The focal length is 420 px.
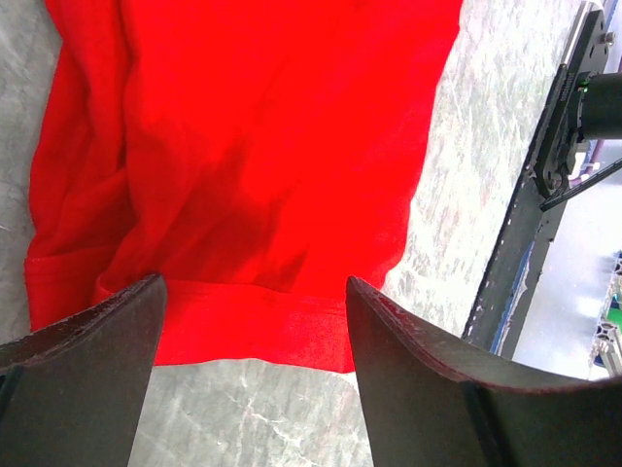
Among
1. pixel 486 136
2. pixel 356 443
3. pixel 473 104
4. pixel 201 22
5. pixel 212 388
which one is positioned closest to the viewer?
pixel 201 22

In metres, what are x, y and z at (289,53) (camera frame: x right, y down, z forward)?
(-0.009, -0.072, 0.167)

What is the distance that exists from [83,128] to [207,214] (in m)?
0.05

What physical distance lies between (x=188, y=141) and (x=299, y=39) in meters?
0.07

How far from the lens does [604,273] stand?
72.2 cm

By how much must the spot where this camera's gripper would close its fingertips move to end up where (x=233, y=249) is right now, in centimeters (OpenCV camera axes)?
(-1.0, -1.2, 1.4)

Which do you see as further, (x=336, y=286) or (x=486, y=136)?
(x=486, y=136)

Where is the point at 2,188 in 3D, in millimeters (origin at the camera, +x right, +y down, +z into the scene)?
(-89, -13, 112)

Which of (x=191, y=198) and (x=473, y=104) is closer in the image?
(x=191, y=198)

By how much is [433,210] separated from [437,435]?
237 mm

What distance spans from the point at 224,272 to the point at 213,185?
34mm

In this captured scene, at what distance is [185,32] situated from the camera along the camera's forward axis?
0.13 meters

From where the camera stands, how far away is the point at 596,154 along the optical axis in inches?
20.60

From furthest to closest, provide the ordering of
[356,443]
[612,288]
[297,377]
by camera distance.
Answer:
1. [612,288]
2. [356,443]
3. [297,377]

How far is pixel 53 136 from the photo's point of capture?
11.8cm

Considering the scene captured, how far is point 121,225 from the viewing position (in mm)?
132

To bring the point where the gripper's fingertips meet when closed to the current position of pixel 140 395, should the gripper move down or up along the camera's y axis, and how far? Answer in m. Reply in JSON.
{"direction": "down", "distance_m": 0.030}

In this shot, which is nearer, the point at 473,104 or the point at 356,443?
the point at 356,443

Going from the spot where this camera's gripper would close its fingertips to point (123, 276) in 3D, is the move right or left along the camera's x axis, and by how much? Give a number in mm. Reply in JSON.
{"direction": "left", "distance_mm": 40}

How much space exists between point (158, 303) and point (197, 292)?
0.73 inches

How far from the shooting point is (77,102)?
0.395ft

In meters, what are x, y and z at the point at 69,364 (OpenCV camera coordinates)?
(-0.047, 0.025, 0.077)

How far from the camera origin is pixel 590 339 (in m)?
0.73

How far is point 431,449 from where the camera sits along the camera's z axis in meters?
0.07

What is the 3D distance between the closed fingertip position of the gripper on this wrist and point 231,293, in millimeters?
20

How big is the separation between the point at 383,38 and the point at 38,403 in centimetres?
19.1

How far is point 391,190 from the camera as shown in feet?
0.69
